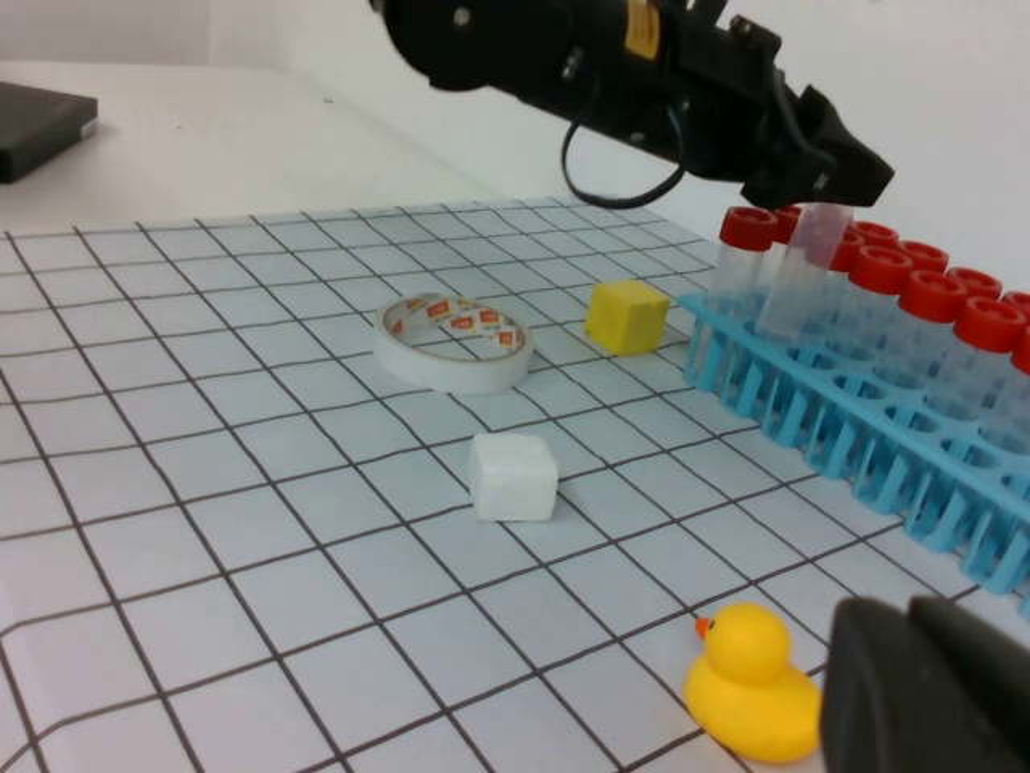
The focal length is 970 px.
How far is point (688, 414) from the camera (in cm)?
54.7
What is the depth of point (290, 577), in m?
0.38
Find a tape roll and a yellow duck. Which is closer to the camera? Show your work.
Tape roll: at (403, 321), depth ≈ 58.6 cm
Yellow duck: at (757, 704), depth ≈ 32.1 cm
Comparison: 32.1 < 58.6
Closer: yellow duck
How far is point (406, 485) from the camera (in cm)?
44.3
